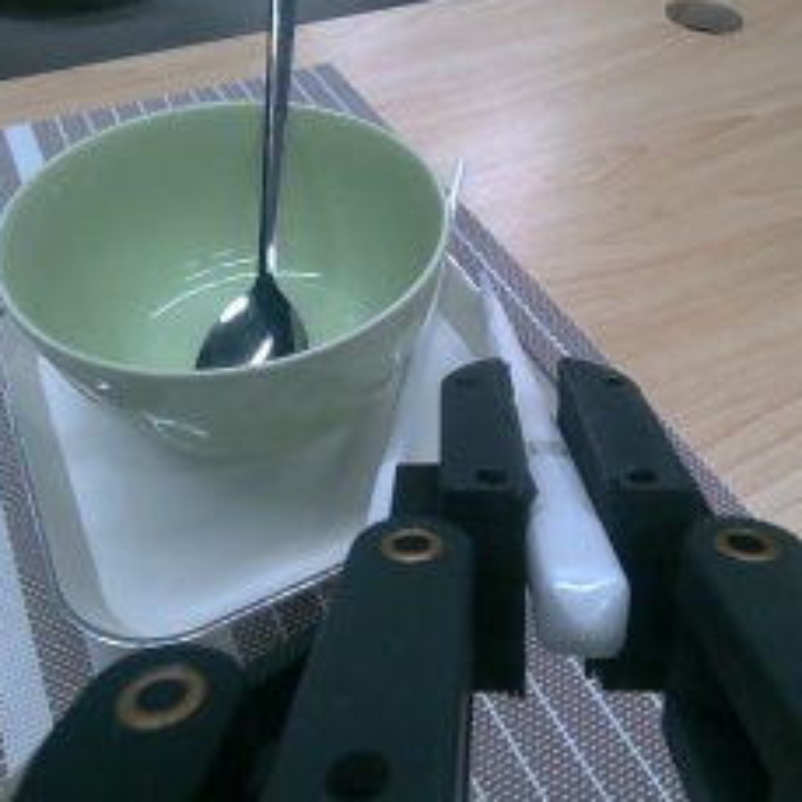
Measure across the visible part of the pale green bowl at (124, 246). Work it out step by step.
Actual size: about 11.8 cm
Opposite edges: (42, 168), (406, 350)
Size in pixels = sqrt((406 - 42)^2 + (350 - 168)^2) = 407 px
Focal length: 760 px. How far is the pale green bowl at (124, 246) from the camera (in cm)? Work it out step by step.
Depth = focal length * actual size / size in pixels = 760 * 11.8 / 407 = 22.0 cm
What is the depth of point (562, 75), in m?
0.415
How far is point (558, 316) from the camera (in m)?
0.289
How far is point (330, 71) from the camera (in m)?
0.400
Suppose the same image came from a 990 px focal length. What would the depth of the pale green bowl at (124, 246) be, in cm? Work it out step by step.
Depth = focal length * actual size / size in pixels = 990 * 11.8 / 407 = 28.7 cm
